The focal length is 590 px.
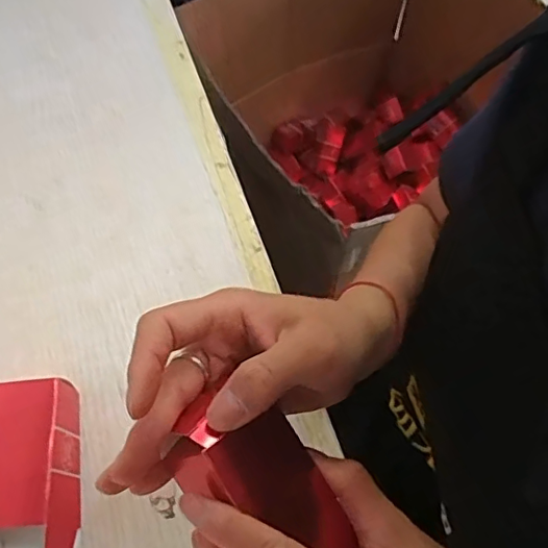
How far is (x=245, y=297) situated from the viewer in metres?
0.27

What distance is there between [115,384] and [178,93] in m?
0.29

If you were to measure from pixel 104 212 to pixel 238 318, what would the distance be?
0.27 metres

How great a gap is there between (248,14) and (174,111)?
0.51 m

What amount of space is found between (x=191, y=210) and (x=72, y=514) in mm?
252

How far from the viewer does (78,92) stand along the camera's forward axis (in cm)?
56.1

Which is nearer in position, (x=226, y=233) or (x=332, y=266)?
(x=226, y=233)

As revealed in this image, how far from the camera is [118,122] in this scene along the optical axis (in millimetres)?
546

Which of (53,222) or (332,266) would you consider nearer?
(53,222)

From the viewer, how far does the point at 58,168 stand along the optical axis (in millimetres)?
511

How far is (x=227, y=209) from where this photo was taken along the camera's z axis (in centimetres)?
49.3

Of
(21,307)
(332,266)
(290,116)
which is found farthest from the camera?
(290,116)

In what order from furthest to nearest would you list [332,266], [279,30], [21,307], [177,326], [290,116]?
1. [290,116]
2. [279,30]
3. [332,266]
4. [21,307]
5. [177,326]

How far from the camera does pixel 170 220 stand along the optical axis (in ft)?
1.60

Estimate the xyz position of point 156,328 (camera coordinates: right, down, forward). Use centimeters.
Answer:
(-4.8, 2.3, 23.8)

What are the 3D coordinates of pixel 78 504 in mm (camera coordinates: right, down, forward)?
(-123, 145, 354)

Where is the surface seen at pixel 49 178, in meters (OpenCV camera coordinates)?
(-0.190, -0.079, 0.503)

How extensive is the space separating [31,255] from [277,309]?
269mm

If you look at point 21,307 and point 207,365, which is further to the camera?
point 21,307

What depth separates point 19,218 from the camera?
47.6 cm

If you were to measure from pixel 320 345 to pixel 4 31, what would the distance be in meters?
0.52

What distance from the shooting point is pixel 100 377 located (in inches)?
16.00

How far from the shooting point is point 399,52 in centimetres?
123.6
